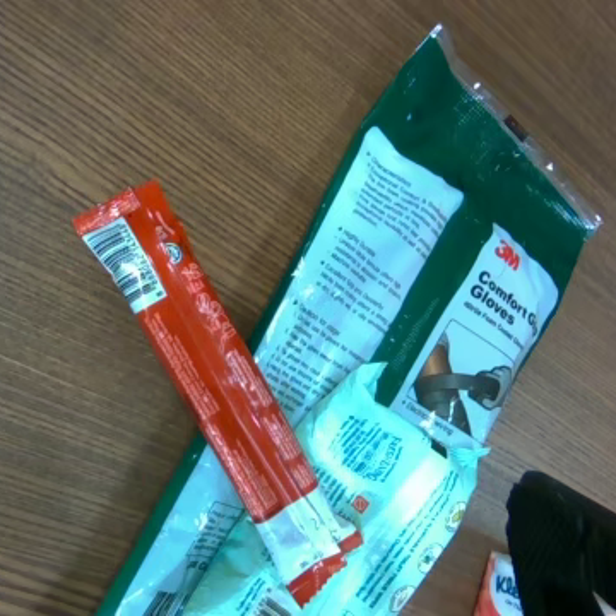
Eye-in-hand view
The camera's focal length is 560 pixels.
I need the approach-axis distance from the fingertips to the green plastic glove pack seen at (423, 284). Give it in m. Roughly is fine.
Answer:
I'd say 0.14 m.
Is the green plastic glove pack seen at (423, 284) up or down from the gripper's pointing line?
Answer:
Move the gripper down.
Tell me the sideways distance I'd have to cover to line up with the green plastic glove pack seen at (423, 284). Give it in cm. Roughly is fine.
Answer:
Just about 8 cm to the right.
